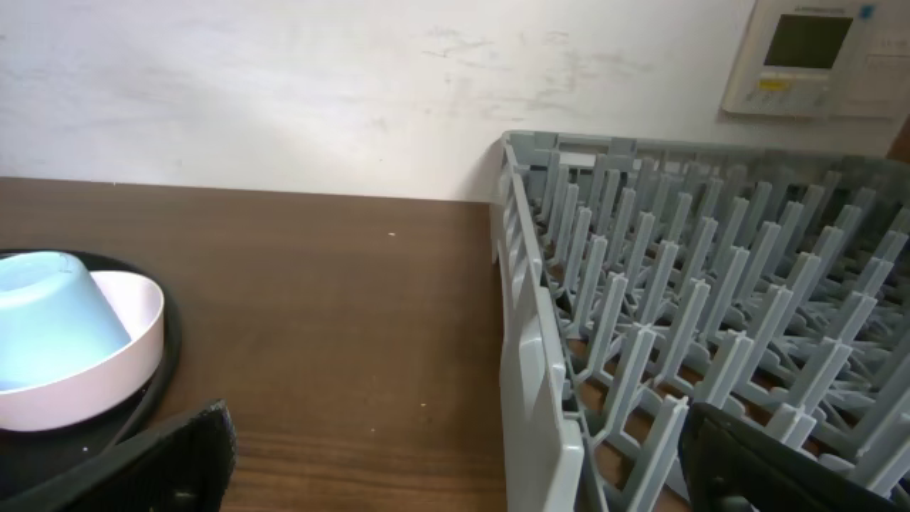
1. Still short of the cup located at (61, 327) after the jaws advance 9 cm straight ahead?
Yes
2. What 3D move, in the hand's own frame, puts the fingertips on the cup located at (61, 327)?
Move 22.6 cm left, 7.7 cm down and 14.9 cm forward.
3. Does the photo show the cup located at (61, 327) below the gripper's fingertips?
No.
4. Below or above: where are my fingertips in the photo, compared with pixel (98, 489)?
In the photo, the fingertips are above pixel (98, 489).
